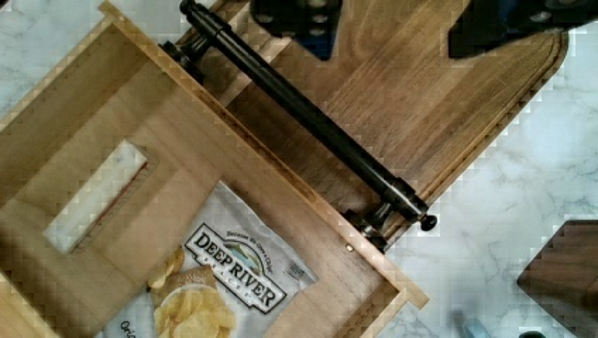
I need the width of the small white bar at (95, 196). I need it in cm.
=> ~3.0 cm
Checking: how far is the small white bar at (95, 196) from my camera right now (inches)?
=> ~15.8 in
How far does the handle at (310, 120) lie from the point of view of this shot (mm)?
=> ~380 mm
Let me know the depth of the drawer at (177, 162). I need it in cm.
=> ~43.7 cm
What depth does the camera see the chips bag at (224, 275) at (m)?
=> ~0.386 m
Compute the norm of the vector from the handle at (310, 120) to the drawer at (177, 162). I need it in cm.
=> ~15.0 cm
